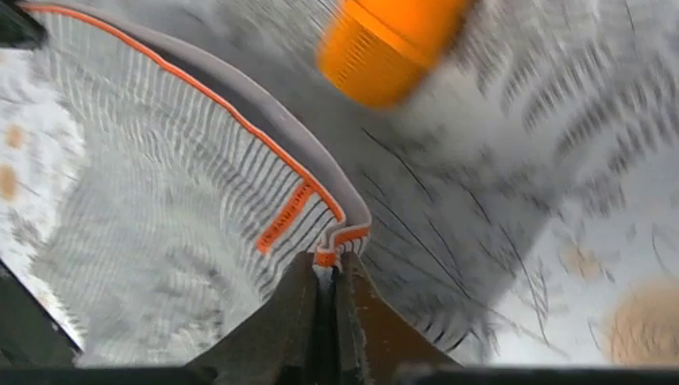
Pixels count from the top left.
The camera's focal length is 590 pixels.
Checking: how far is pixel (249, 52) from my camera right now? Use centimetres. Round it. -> Depth: 33 cm.
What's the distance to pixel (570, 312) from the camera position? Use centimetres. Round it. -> Its depth is about 25 cm.
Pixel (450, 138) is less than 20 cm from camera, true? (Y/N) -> N
